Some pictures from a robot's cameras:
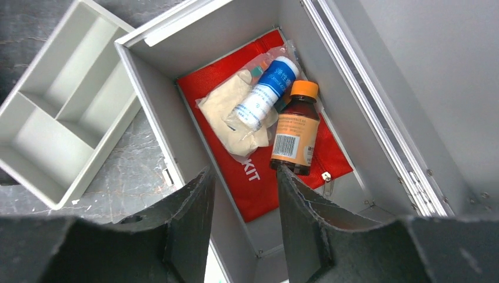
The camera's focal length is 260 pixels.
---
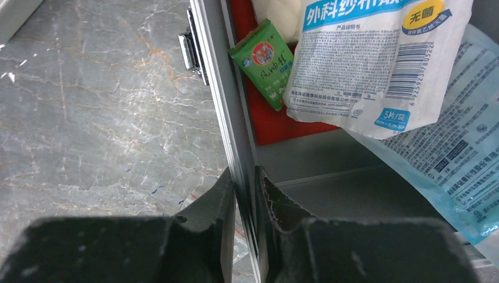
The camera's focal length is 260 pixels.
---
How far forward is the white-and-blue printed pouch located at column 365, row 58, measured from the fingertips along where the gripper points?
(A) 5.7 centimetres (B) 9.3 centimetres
A
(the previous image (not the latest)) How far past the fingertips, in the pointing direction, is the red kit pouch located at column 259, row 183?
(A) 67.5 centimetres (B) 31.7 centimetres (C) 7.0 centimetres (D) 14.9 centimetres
C
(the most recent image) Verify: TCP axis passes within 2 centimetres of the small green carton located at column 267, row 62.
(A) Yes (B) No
B
